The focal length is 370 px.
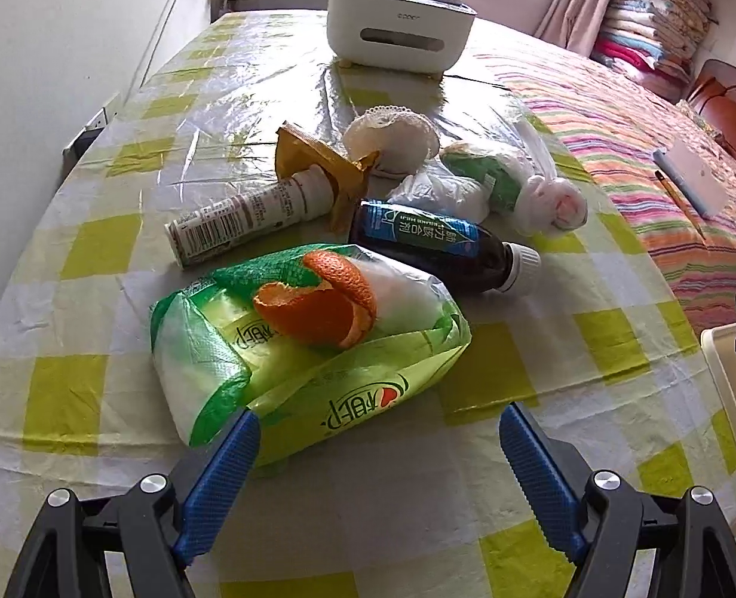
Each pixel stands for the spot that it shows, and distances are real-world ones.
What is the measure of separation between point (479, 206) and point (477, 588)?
0.234 metres

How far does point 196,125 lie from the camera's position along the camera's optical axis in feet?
0.994

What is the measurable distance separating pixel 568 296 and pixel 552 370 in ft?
0.223

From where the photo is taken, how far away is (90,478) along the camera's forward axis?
0.120m

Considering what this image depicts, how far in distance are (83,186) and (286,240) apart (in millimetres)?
203

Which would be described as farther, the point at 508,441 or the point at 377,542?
the point at 377,542

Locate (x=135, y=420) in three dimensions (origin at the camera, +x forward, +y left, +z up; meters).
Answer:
(0.143, 0.111, -0.057)

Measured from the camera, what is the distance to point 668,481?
5.98 inches

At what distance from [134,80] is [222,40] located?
14.23 inches

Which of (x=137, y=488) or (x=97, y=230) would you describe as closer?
(x=137, y=488)

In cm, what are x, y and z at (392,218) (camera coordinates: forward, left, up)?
(18.2, -1.2, 4.1)

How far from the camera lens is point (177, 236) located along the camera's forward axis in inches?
7.08

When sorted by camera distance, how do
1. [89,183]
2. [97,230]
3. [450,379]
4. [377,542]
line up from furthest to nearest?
[89,183] > [97,230] > [450,379] > [377,542]

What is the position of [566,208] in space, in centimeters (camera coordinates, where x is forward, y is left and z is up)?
(22.1, -13.6, 6.3)

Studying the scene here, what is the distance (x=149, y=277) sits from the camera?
19.2cm

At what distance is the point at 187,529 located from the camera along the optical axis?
0.061m

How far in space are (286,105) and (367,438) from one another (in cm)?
33.8

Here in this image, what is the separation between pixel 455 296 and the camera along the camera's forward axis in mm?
216

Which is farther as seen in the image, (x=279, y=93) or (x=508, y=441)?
(x=279, y=93)

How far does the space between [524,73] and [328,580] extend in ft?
2.805

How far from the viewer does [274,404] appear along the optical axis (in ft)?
0.418

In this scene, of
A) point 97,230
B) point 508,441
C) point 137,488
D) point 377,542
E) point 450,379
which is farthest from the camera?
point 97,230

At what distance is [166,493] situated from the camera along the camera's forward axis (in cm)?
6.7
